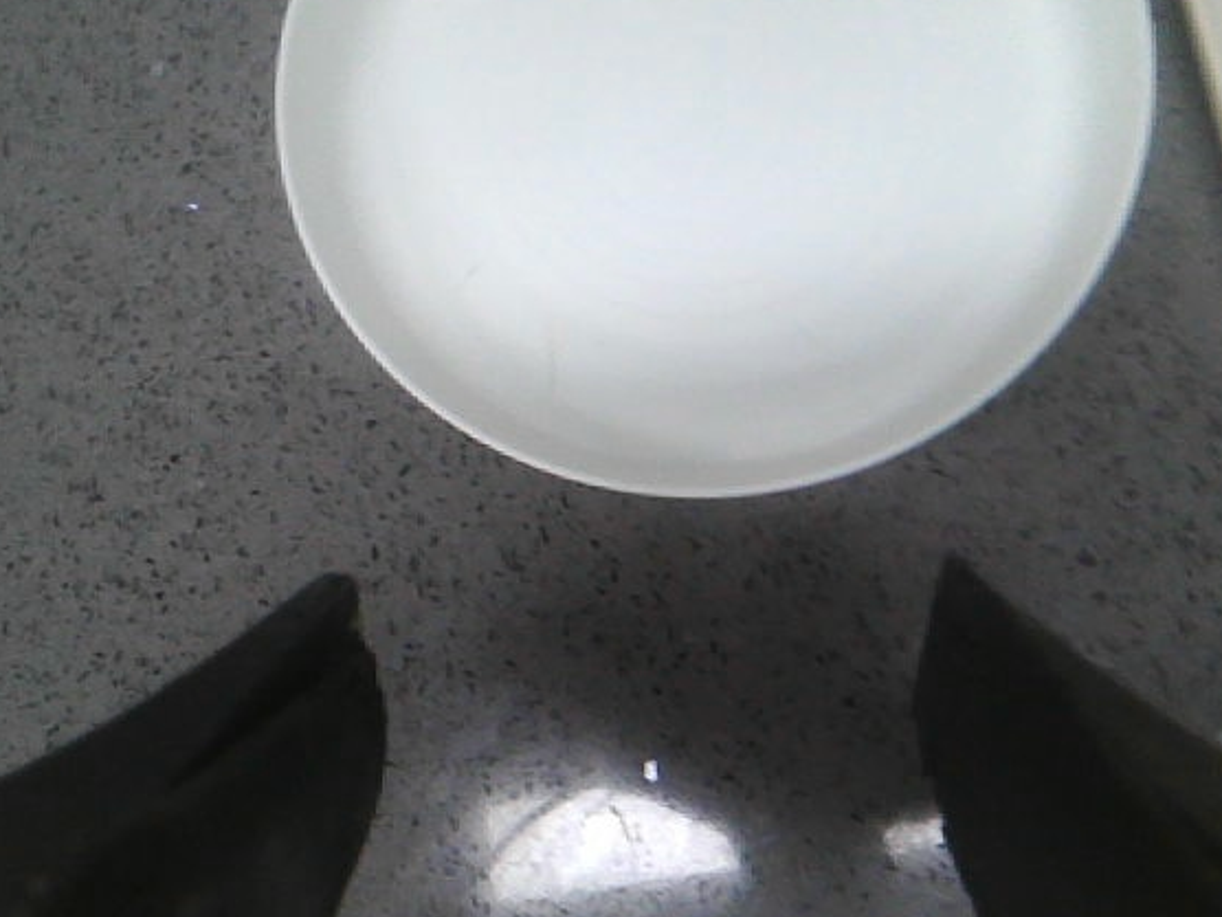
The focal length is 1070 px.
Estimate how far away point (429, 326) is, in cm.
24.0
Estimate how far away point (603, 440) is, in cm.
22.4
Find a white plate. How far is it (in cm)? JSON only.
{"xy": [697, 212], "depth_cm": 24.4}
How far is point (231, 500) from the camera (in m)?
0.246
